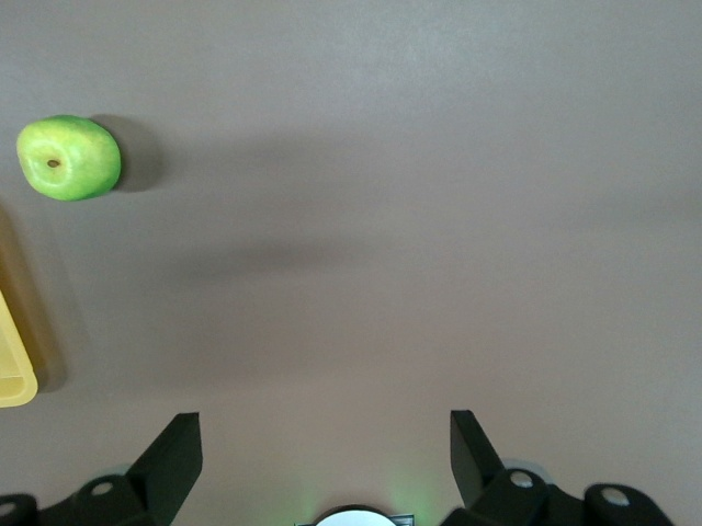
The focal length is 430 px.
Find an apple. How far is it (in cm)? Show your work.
Position in the image: (67, 152)
Opposite edges: (68, 115), (68, 199)
Size in pixels = 199 - 115 = 84 px
True size: about 7.7 cm
Depth = focal length * true size / size in pixels = 430 * 7.7 / 84 = 39.4 cm
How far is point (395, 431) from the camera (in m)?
0.596
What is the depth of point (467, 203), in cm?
47.6
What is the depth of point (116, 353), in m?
0.532
